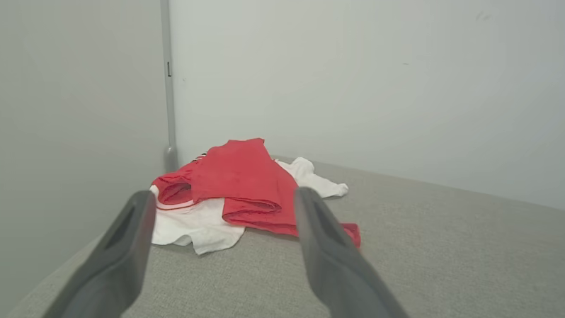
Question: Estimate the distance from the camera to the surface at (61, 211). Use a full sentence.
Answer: The z-distance from the camera to the surface at (61, 211) is 61.1cm.

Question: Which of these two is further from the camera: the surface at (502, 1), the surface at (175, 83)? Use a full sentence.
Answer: Depth comparison of the surface at (502, 1) and the surface at (175, 83): the farther is the surface at (175, 83).

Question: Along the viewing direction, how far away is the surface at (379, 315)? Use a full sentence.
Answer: The distance between the lens and the surface at (379, 315) is 6.4cm.

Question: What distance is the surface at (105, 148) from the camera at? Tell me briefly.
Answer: The surface at (105, 148) appears at a camera distance of 69.4cm.

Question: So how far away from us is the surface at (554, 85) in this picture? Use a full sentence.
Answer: The image puts the surface at (554, 85) at a depth of 64.4cm.

